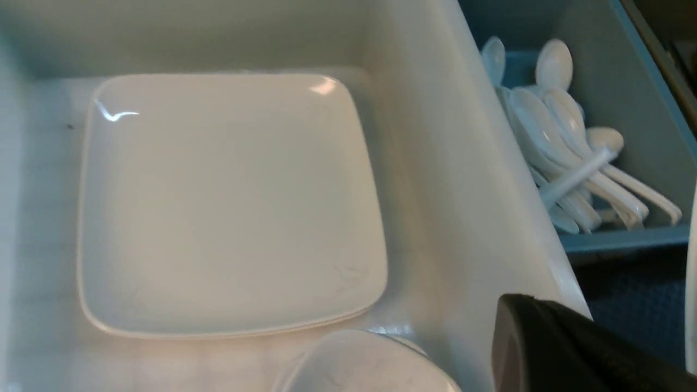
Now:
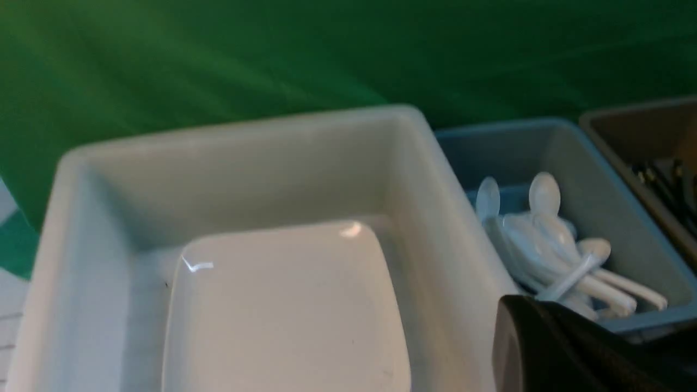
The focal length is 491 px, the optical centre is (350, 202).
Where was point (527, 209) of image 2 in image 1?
[533, 82]
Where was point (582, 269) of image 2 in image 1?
[593, 165]
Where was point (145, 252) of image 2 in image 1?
[45, 80]
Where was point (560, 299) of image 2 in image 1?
[563, 198]
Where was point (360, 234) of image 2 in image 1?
[332, 94]
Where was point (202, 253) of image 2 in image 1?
[122, 97]
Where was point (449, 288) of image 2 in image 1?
[440, 174]
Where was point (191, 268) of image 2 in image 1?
[108, 116]
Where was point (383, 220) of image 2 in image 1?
[358, 75]
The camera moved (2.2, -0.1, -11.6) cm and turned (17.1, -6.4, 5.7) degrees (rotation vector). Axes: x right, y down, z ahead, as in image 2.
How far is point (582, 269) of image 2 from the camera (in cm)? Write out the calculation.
Match in image 1: (593, 165)
Lens distortion: small
With the camera's turn undone = (593, 165) rotated by (-17.1, 6.4, -5.7) degrees = (672, 287)
Disparity in x = 672 - 582 = 90 px
Pixels from centre = 672 - 350 = 322 px
Depth = (focal length * move right - pixels from centre * move ahead) / disparity = (491 * 2.2 - 322 * (-11.6)) / 90 = (1080.2 - (-3735.2)) / 90 = 4815.4 / 90 = 53.5 cm
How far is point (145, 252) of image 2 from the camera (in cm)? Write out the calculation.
Match in image 1: (45, 80)
Lens distortion: small
With the camera's turn undone = (45, 80) rotated by (-17.1, 6.4, -5.7) degrees = (119, 257)
Disparity in x = 119 - 145 = -26 px
Pixels from centre = 119 - 350 = -231 px
Depth = (focal length * move right - pixels from centre * move ahead) / disparity = (491 * 2.2 - (-231) * (-11.6)) / (-26) = (1080.2 - 2679.6) / (-26) = -1599.4 / (-26) = 61.5 cm
